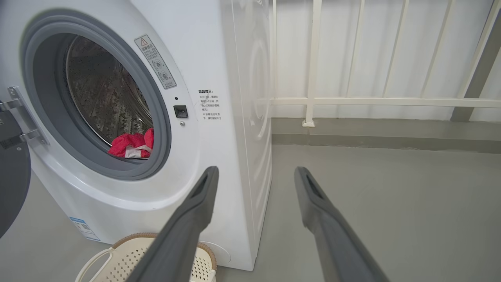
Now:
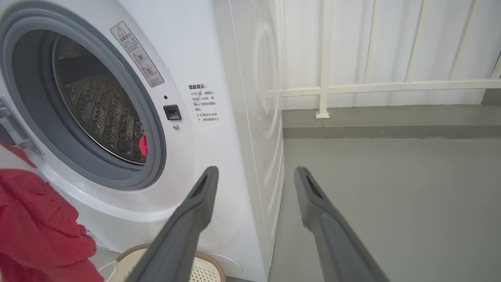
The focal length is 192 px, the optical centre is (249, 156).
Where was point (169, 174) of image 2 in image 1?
[171, 166]
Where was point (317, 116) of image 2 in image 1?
[303, 124]
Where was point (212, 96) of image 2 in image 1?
[217, 99]
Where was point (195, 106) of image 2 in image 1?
[202, 107]
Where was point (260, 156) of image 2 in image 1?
[251, 154]
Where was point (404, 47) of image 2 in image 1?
[383, 66]
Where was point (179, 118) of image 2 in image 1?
[186, 116]
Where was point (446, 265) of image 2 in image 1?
[410, 257]
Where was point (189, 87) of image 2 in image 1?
[199, 91]
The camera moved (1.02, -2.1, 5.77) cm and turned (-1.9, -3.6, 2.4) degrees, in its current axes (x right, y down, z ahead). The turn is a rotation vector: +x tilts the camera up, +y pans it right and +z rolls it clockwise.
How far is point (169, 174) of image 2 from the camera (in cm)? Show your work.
In image 1: (171, 166)
Lens distortion: small
Without the rotation = (171, 166) rotated by (1.9, 3.6, -2.4) degrees = (185, 162)
Shift in x = 185 - 169 = 16 px
Pixels from centre = 185 - 249 = -64 px
Depth = (focal length * move right - pixels from centre * move ahead) / shift = (192 * 1.02 - (-64) * 5.77) / 16 = (195.84 - (-369.28)) / 16 = 565.12 / 16 = 35.3 cm
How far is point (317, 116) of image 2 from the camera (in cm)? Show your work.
In image 1: (303, 124)
Lens distortion: small
Without the rotation = (303, 124) rotated by (1.9, 3.6, -2.4) degrees = (315, 114)
Shift in x = 315 - 317 = -2 px, too small to triangulate
Depth ~ 118.0 cm
